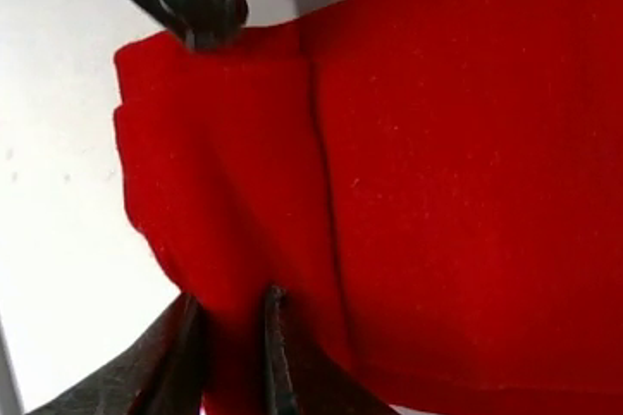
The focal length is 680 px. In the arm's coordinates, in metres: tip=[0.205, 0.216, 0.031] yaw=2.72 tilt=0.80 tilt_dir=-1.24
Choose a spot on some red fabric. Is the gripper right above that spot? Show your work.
Red fabric: pixel (510, 167)
Going straight down, the gripper lands at: (293, 272)
Error right in the image ≈ 0.052 m
Error up in the image ≈ 0.035 m
Image right, in the arm's axes = (cos(yaw), sin(yaw)) = (cos(2.72), sin(2.72)) = (-0.912, 0.409)
Image up, in the arm's axes = (-sin(yaw), cos(yaw)) = (-0.409, -0.912)
Move = error right × image right + error up × image up = 0.052 × (-0.912, 0.409) + 0.035 × (-0.409, -0.912) = (-0.062, -0.011) m
Target = tip + move = (0.205, 0.216) + (-0.062, -0.011) = (0.143, 0.205) m
Length of the move = √((-0.062)² + (-0.011)²) = 0.063 m
Lined up (within 0.02 m)? 0.063 ≥ 0.02, so no
